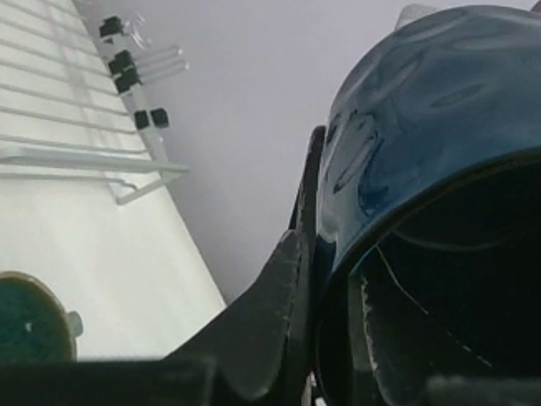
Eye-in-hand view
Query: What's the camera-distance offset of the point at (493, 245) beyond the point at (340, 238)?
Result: about 6.5 centimetres
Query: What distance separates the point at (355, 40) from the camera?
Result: about 81.7 centimetres
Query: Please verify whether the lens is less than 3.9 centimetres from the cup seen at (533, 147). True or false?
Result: false
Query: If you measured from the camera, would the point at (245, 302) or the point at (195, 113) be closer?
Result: the point at (245, 302)
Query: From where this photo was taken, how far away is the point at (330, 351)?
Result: about 11.5 centimetres
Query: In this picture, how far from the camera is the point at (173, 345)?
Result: about 74.0 centimetres
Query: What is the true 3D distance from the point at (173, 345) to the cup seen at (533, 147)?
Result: about 67.9 centimetres
